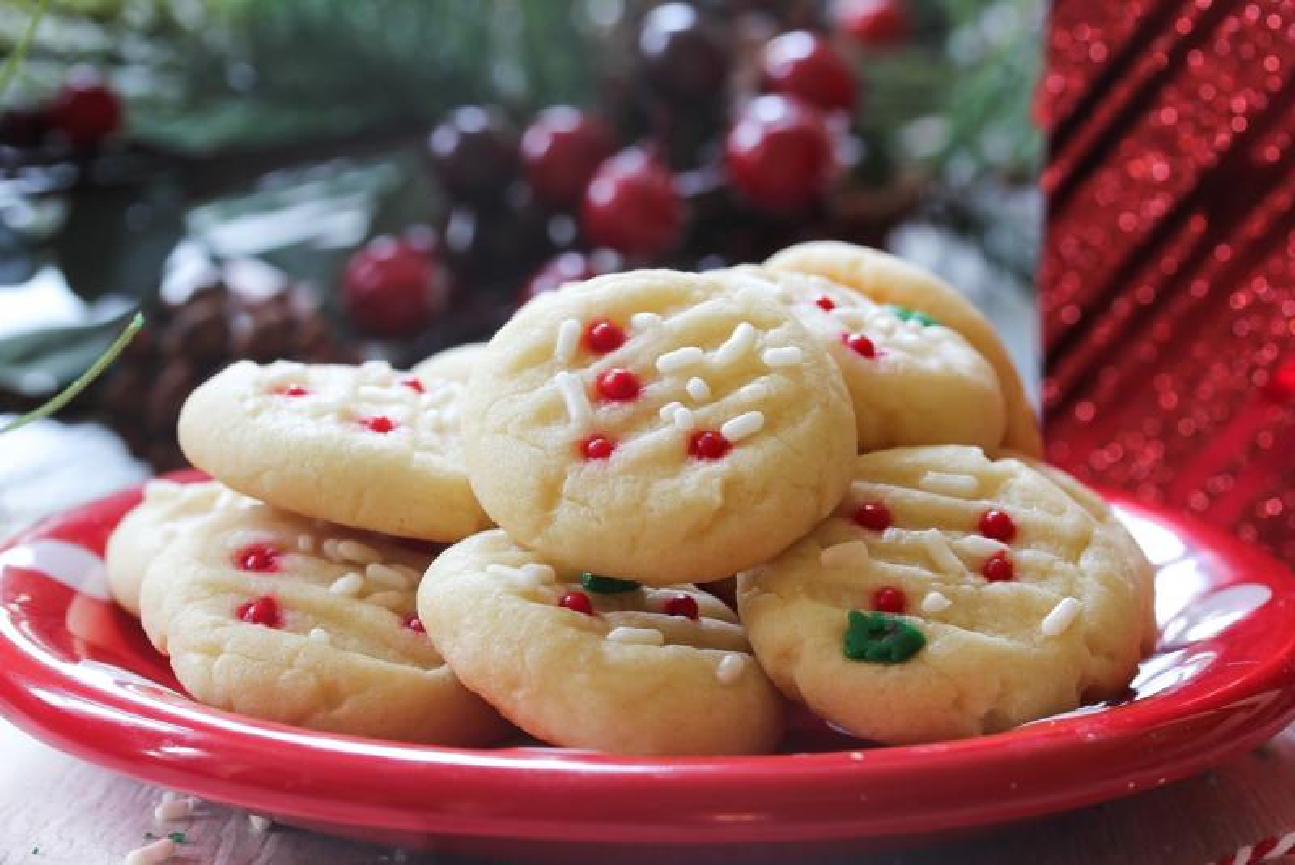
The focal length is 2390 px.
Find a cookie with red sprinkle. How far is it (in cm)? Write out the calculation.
Pixel: (952, 598)
Edge pixels: (745, 621), (1146, 579)
Size in pixels = sqrt((1146 - 745)**2 + (621 - 579)**2) = 403 px
Physical size ~ 4.7 cm
Depth = focal length * physical size / size in pixels = 2390 * 4.7 / 403 = 27.9 cm
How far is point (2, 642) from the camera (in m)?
0.29
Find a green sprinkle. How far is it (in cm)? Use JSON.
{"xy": [881, 639], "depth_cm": 27.3}
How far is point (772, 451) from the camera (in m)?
0.28
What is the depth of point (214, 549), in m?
0.30
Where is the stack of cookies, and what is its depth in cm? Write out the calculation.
Pixel: (643, 527)
Edge pixels: (109, 551), (1112, 519)
Size in pixels = sqrt((1112 - 109)**2 + (551 - 519)**2) = 1004 px
Physical size ~ 12.0 cm
Depth = focal length * physical size / size in pixels = 2390 * 12.0 / 1004 = 28.6 cm
